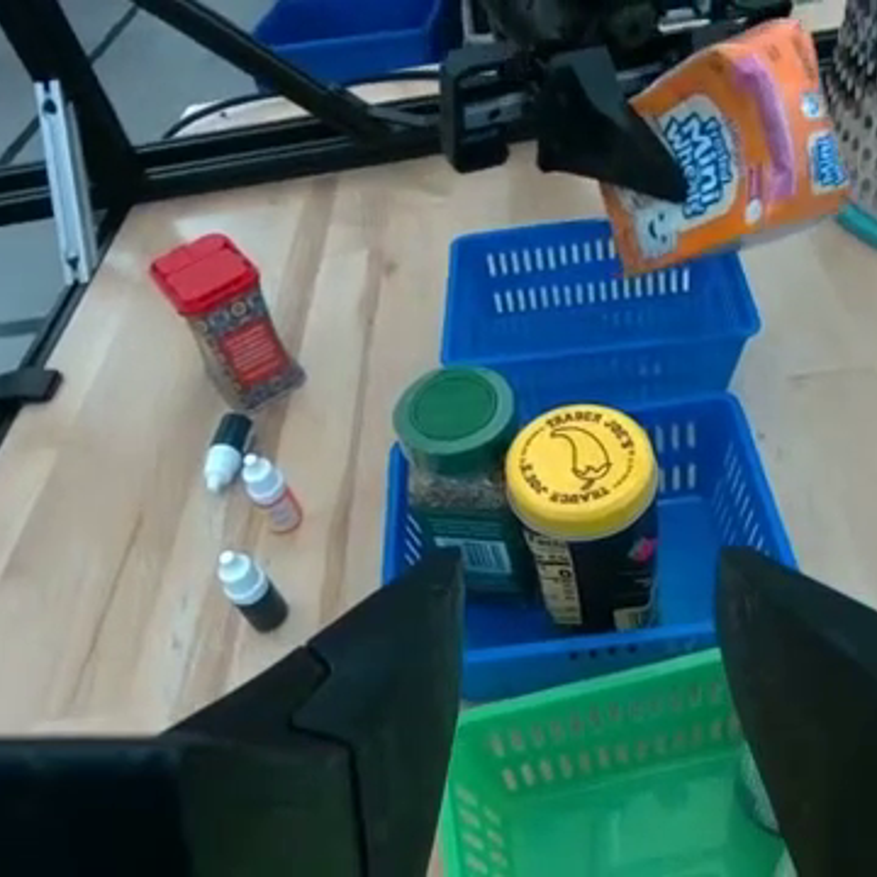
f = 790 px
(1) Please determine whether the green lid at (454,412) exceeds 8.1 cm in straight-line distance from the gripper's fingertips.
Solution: Yep
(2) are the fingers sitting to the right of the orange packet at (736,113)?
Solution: Nope
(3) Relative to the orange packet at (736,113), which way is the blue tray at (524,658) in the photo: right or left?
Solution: left
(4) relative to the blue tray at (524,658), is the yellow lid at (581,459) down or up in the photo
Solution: up
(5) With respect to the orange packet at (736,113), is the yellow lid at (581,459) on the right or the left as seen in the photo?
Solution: left
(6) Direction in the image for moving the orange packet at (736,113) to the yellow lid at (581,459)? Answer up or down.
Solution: down
